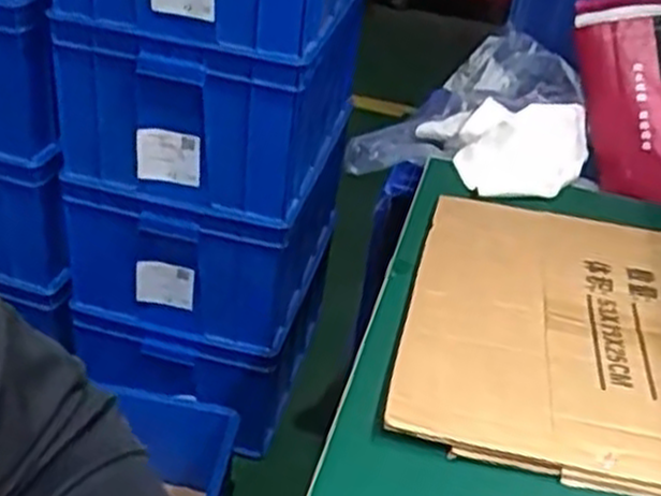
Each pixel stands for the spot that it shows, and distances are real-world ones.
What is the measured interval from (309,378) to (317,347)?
77mm

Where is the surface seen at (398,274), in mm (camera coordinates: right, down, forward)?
(67, 26, 838)

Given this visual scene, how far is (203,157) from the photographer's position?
1350 mm

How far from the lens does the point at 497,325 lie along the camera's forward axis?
77.9cm

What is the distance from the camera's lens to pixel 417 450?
2.193 feet

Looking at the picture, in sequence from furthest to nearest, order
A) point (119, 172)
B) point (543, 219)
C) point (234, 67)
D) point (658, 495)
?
point (119, 172) > point (234, 67) > point (543, 219) > point (658, 495)

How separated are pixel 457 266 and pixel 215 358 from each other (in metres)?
0.853

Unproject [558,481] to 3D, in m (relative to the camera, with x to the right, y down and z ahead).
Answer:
(0.174, 0.178, 0.650)

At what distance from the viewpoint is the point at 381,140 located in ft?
3.751

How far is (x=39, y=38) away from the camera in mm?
1329

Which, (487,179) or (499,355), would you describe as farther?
(487,179)

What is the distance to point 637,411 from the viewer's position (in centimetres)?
70.1

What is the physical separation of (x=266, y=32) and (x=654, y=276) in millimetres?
645

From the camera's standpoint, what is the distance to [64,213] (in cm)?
147.5

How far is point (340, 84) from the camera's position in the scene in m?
1.631

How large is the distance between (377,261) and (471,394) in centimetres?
44.6

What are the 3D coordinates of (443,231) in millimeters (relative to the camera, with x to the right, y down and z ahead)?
(120, -18, 899)

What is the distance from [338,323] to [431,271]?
125.6 cm

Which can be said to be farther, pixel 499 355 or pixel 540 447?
pixel 499 355

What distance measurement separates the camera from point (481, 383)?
0.723 meters

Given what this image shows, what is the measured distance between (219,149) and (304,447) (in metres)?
0.732

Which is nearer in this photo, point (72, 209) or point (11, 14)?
point (11, 14)

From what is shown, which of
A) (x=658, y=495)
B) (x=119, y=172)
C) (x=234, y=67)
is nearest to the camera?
(x=658, y=495)
